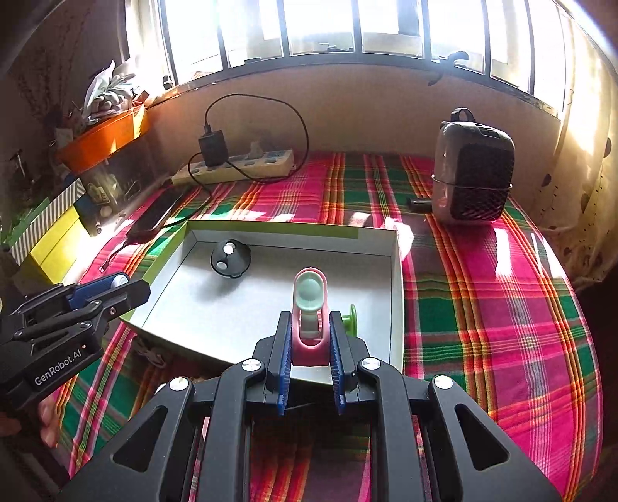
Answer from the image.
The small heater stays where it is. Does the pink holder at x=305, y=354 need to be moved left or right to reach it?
right
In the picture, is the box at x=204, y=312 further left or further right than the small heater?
left
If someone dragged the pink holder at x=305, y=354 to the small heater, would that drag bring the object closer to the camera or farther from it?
farther
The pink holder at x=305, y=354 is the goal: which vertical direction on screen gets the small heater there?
down
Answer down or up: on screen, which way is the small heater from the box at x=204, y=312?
up
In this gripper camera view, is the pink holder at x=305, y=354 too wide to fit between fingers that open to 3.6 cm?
no
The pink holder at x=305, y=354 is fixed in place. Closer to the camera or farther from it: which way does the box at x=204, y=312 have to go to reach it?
closer
